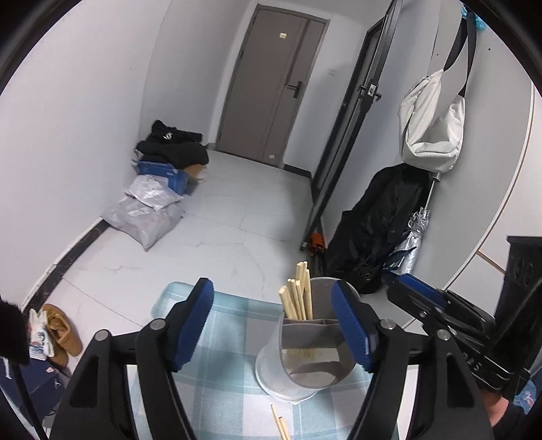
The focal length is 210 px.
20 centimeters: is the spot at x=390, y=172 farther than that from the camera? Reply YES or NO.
YES.
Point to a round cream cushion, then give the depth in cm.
I can't find the round cream cushion in this picture.
